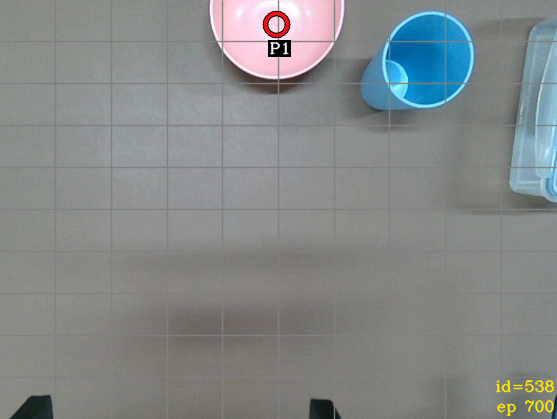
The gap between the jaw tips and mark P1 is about 17.5 inches.
